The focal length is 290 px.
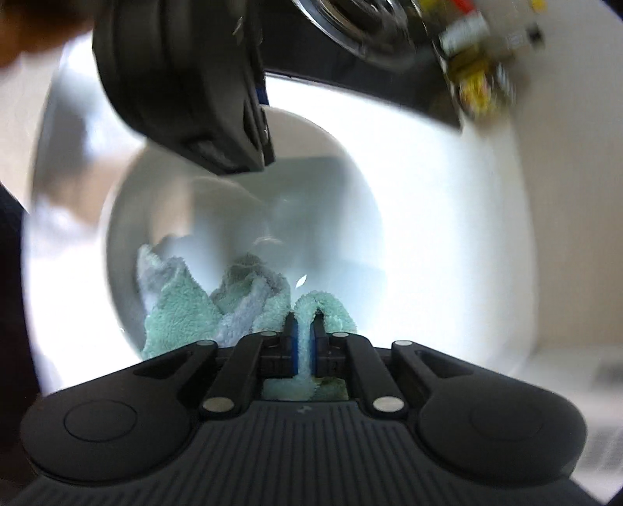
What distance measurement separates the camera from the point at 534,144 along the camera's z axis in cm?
32.7

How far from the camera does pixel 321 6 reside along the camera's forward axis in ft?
0.809

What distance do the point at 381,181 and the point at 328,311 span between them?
0.201m

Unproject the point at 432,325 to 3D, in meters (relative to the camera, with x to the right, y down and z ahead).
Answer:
(0.151, 0.087, 0.308)

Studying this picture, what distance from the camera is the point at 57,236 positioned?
149mm

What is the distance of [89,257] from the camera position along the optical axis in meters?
0.160

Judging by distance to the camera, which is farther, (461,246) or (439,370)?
(461,246)

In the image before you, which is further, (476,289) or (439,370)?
(476,289)

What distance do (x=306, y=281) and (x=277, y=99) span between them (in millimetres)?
163

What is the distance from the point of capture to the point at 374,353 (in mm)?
82

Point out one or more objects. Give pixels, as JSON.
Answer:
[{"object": "green cloth", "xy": [183, 308]}]

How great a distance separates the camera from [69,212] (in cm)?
15.4

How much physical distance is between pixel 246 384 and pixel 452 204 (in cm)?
36.1

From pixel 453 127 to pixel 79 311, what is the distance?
1.619 ft

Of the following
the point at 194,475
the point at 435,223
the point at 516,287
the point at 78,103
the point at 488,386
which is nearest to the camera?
the point at 194,475

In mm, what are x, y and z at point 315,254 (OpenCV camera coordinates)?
(9, 3, 226)

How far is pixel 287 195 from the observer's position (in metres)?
0.215

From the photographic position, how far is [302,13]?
0.254m
